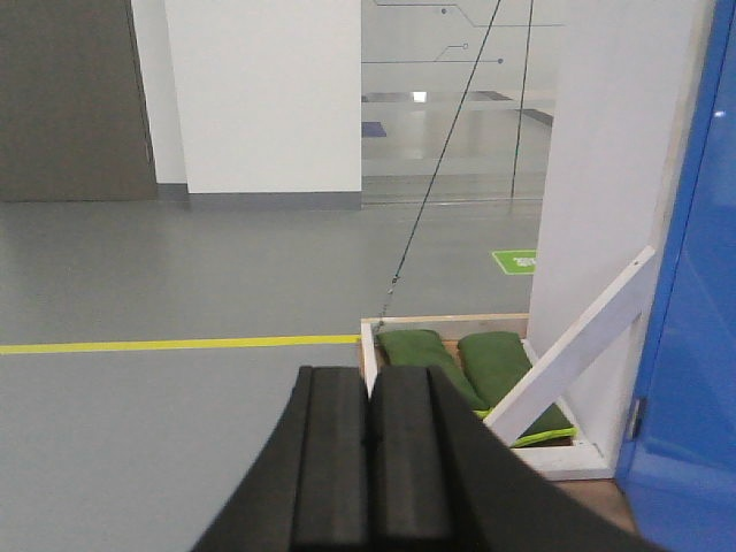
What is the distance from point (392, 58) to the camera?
3.074 metres

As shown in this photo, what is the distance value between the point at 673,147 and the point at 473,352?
83.9cm

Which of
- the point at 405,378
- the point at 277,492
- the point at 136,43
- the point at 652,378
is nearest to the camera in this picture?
the point at 277,492

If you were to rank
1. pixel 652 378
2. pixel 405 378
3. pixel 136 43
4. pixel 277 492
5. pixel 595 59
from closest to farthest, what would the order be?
pixel 277 492 < pixel 405 378 < pixel 652 378 < pixel 595 59 < pixel 136 43

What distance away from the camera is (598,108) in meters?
1.328

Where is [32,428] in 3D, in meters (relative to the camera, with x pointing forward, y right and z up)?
(1.487, -0.871, -0.450)

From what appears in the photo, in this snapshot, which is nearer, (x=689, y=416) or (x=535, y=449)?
(x=689, y=416)

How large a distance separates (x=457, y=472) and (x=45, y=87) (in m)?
3.659

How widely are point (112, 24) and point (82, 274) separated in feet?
4.778

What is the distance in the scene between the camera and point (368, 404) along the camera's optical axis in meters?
0.109

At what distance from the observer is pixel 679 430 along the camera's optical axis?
1014 millimetres

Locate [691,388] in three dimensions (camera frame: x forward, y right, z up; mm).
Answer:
(974, 553, -226)

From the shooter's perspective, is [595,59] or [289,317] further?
[289,317]

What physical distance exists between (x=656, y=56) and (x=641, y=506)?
896 mm

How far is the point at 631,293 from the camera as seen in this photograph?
112.7 cm

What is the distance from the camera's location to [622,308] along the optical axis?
3.739 ft

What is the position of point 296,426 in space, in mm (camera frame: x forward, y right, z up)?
(102, -13, -30)

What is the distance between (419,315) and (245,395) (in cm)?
73.8

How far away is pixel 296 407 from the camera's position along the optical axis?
0.357ft

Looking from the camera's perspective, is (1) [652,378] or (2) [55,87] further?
(2) [55,87]

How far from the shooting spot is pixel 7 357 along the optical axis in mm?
1810

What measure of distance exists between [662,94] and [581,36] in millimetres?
417

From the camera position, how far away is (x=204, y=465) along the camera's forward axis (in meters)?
1.366
